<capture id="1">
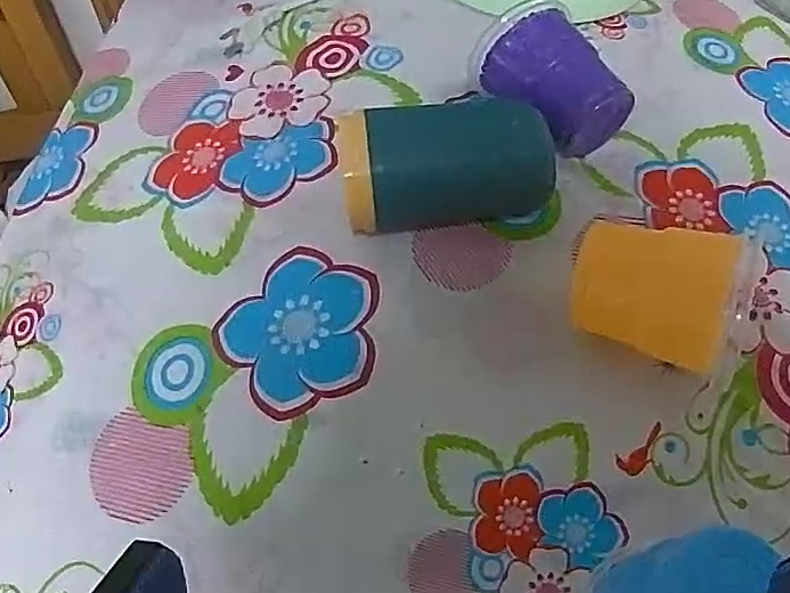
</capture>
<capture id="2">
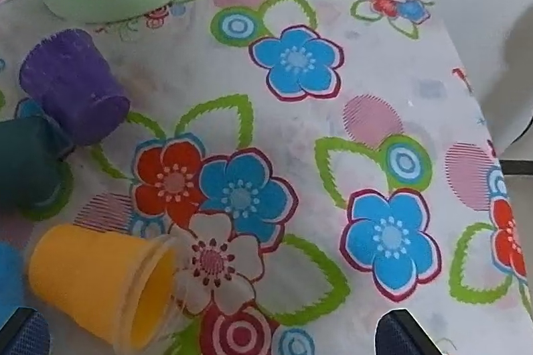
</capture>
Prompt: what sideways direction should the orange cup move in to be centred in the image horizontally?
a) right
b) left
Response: a)

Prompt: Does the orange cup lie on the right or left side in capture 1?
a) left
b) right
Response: b)

